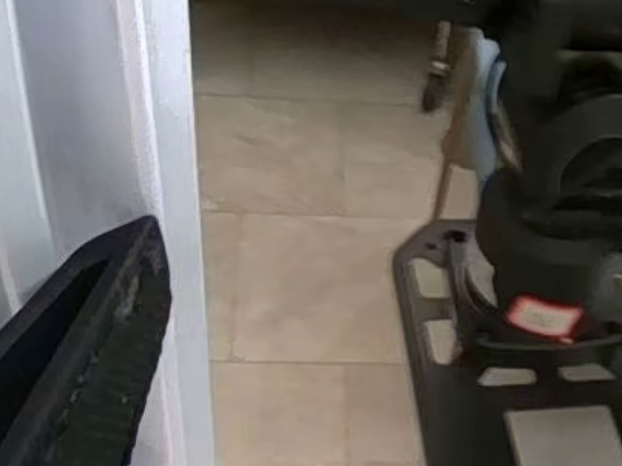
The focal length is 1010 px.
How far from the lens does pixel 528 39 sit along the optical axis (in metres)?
0.421

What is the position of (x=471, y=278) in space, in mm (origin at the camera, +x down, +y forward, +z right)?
(25, 562, 92)

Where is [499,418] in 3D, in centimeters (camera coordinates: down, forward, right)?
(10.2, 54.1, 10.4)

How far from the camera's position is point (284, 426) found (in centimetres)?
143.9

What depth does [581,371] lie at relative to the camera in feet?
1.853

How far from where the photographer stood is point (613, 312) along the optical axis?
0.554 m

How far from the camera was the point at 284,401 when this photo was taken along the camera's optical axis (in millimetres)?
1469

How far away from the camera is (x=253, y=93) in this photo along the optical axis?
1.945 metres

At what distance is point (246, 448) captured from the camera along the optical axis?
140.5 centimetres

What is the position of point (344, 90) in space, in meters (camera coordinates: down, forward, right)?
(-0.279, 1.991, 0.073)

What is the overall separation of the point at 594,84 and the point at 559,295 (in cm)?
13.4

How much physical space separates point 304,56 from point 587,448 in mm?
1592

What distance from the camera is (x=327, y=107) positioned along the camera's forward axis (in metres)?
1.948

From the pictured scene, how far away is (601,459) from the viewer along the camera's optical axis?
0.525m
